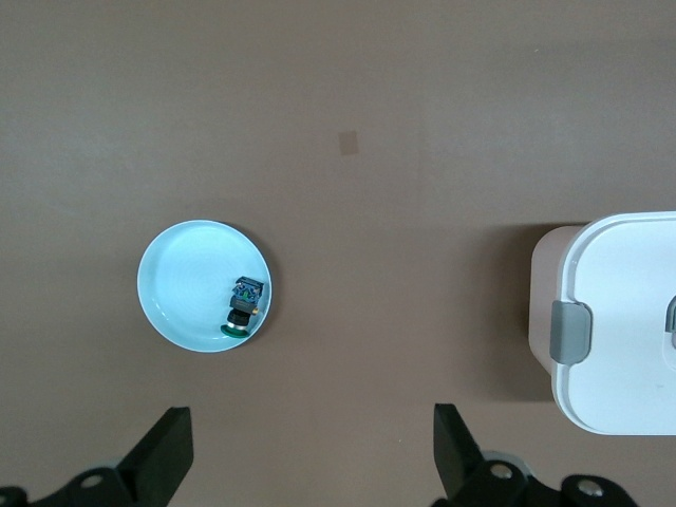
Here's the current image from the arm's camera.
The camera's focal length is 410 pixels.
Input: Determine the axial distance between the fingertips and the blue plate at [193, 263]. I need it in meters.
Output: 0.41
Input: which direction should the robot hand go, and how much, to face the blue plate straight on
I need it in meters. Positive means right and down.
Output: -0.19, -0.02
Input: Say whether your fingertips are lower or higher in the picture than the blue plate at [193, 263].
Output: lower
